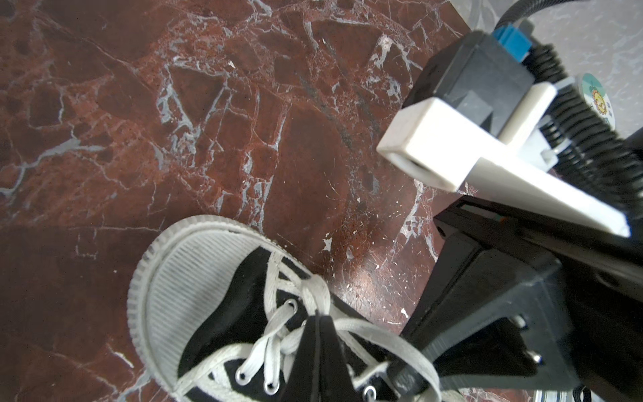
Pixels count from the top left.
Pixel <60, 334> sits 126 mm from the camera.
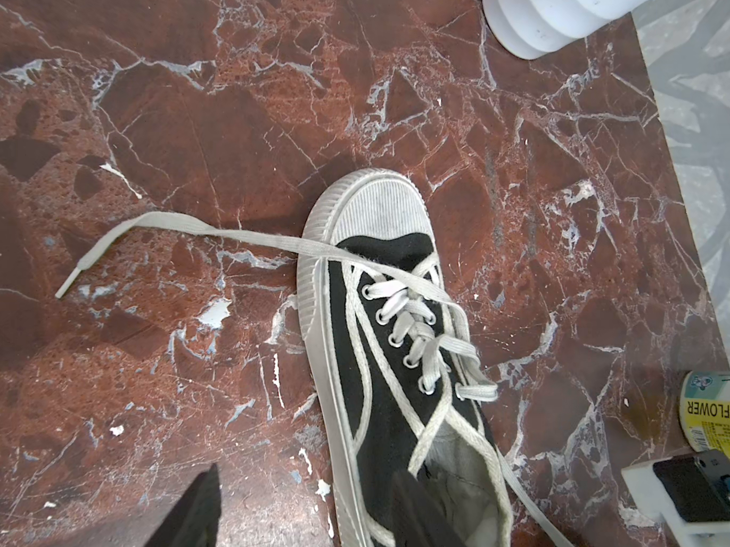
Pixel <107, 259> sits 181 mm from the camera.
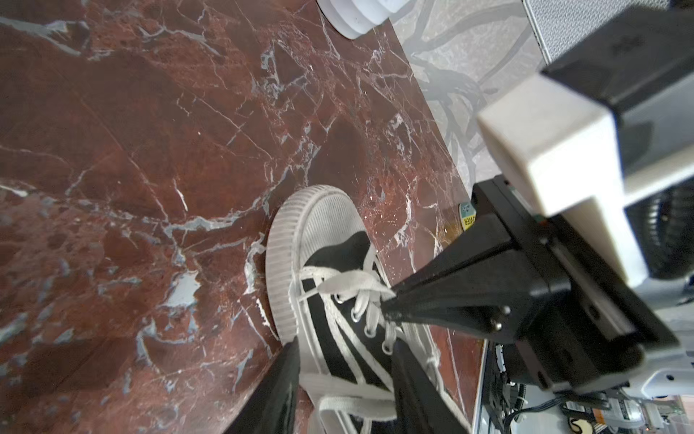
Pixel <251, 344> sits 160 mm from the camera.
